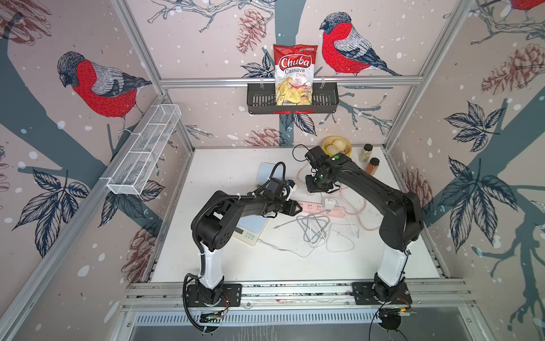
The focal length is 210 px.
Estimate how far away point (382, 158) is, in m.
1.180
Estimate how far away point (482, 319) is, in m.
0.705
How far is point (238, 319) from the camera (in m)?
0.707
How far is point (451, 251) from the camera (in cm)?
83.0
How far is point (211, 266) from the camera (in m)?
0.577
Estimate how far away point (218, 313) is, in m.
0.719
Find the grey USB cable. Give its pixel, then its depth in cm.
(317, 224), 92.0 cm
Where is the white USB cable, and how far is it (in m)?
(327, 240), 0.871 m
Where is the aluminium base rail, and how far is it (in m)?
(426, 293), 0.761 m
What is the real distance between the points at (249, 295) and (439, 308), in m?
0.698
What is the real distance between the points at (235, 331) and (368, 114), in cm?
114.2
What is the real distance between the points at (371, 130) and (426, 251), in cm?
67.5
